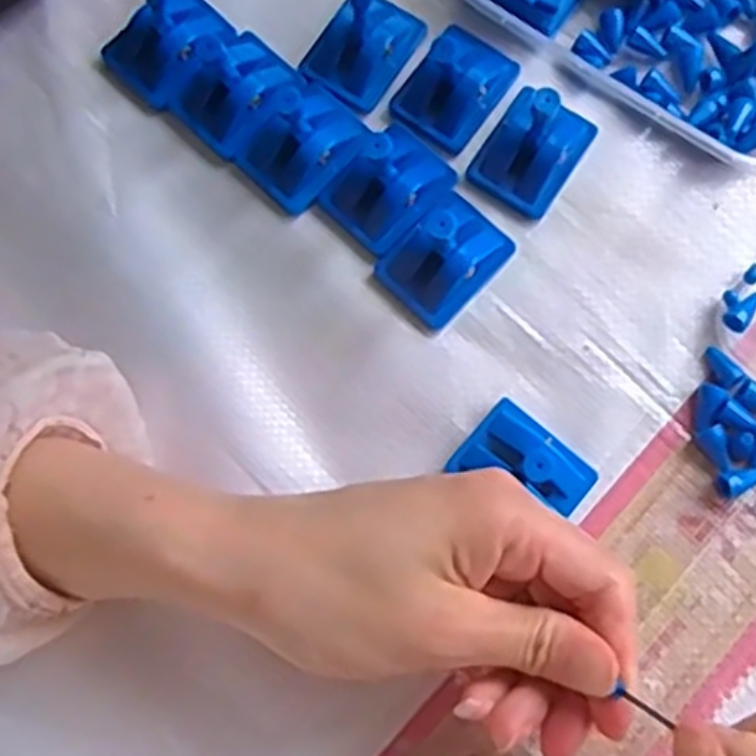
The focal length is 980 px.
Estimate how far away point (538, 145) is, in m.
0.34
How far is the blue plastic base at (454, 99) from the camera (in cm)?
37.2
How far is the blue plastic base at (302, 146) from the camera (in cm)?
36.7
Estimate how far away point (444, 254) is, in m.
0.35
